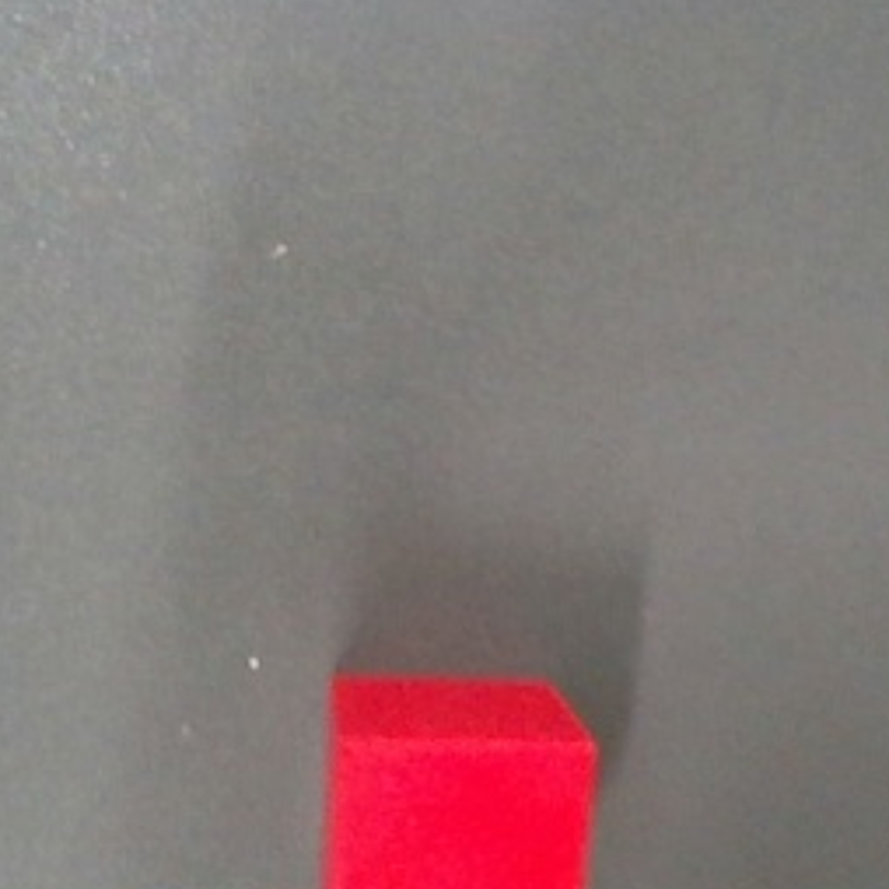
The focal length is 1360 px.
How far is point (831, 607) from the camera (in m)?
0.220
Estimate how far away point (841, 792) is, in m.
0.226
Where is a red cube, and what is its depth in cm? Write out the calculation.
Pixel: (456, 775)
Edge pixels: (326, 830), (585, 837)
Size in the image = sqrt((585 - 326)^2 + (837 - 830)^2) = 259 px
Real size: about 3.3 cm
Depth = focal length * real size / size in the image = 1360 * 3.3 / 259 = 17.3 cm
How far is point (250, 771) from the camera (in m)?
0.203
